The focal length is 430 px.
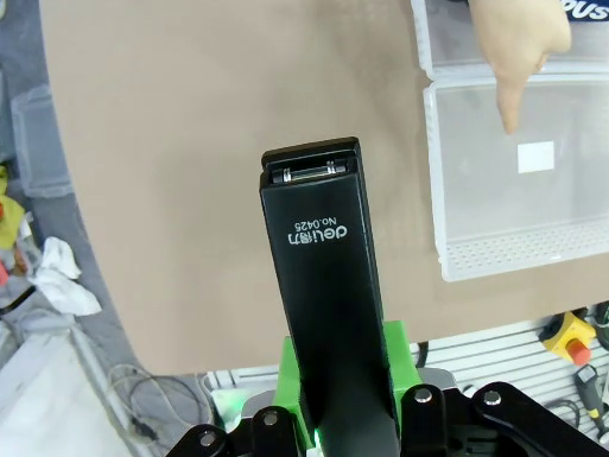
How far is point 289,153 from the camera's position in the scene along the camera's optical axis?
0.419 feet

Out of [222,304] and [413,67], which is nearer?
[413,67]

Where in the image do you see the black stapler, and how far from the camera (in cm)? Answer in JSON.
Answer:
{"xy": [323, 296], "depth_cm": 11.7}

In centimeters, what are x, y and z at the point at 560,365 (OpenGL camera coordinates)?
(51.5, -27.8, -73.4)

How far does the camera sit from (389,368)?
0.12m

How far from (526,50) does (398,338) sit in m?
0.26

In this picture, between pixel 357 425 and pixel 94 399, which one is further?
pixel 94 399

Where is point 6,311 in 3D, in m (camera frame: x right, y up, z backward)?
(-1.249, -0.338, -1.476)

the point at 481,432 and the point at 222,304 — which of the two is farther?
the point at 222,304

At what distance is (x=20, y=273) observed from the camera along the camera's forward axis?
1364mm

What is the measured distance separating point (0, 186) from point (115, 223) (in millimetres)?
1117

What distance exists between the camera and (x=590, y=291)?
1.743 feet

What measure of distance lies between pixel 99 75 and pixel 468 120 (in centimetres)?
43.3

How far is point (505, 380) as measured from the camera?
747mm

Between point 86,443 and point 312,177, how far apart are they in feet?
6.22

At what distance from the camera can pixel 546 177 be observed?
47.4cm

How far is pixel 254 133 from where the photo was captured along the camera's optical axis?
0.47m

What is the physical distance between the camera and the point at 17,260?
4.395 ft
